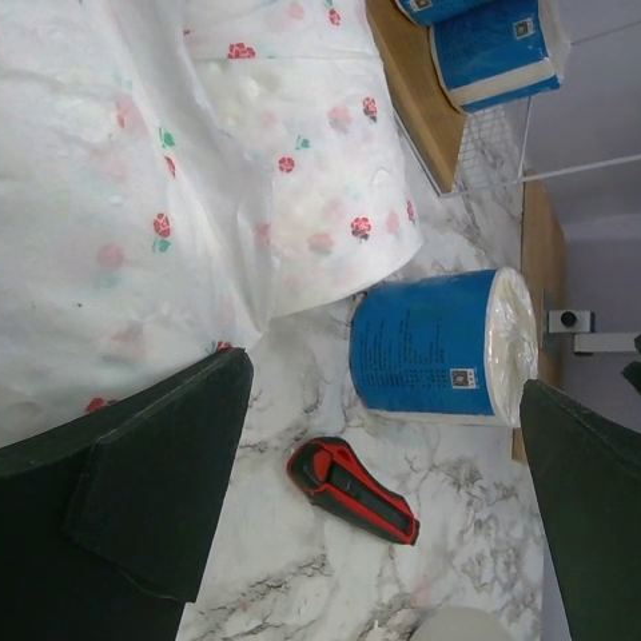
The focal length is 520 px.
[request] The red-and-black utility knife at [325, 468] right of the gripper?
a) No
b) Yes
[reply] a
[request] Along the approach direction, how far must the gripper still advance to reach the red-and-black utility knife at [325, 468]?
a) 0.05 metres
b) 0.01 metres
c) 0.02 metres
d) 0.12 metres
[reply] a
[request] In gripper-forward terms, how far away is the blue roll at [500, 52] from the tips?
a) 0.40 metres
b) 0.27 metres
[reply] a
[request] need to line the fingers up with the blue roll at [500, 52], which way, left or right?
a) left
b) right
[reply] b
